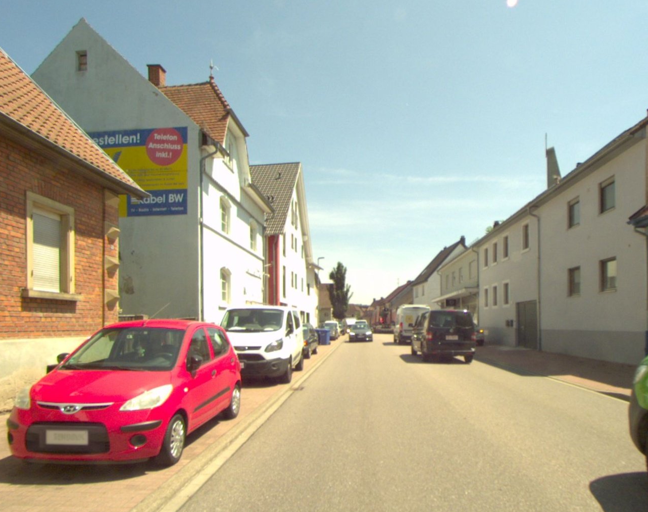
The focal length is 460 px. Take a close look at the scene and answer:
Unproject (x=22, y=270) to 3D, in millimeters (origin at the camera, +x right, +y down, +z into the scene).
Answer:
(-4995, 306, 8225)

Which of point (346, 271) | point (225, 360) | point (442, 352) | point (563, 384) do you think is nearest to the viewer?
point (225, 360)

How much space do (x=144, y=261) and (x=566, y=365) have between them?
14880 mm

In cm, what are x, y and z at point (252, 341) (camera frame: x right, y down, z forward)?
(-163, 205, 1083)

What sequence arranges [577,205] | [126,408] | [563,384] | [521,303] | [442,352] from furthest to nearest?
[521,303] → [577,205] → [442,352] → [563,384] → [126,408]

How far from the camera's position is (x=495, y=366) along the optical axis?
1580 cm

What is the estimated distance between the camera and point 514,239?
24571 millimetres

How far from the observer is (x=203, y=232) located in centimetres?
1659

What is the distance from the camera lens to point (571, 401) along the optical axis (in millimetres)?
8685

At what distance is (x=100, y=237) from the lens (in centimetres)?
1046

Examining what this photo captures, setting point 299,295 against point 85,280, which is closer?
point 85,280

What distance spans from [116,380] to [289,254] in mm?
28898

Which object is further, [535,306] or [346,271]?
[346,271]

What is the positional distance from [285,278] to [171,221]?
16896 millimetres

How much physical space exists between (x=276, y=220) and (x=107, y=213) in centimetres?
2060

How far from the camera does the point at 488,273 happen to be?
29.5 meters

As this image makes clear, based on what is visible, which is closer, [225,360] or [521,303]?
[225,360]

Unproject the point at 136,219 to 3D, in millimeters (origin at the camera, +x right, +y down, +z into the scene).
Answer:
(-6272, -1129, 16638)

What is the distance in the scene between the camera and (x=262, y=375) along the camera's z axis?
34.2ft

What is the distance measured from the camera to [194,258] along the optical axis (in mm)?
16046

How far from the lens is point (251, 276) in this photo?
22837 mm

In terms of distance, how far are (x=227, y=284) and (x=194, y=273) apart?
11.7 feet

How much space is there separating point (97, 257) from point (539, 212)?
18.6 metres
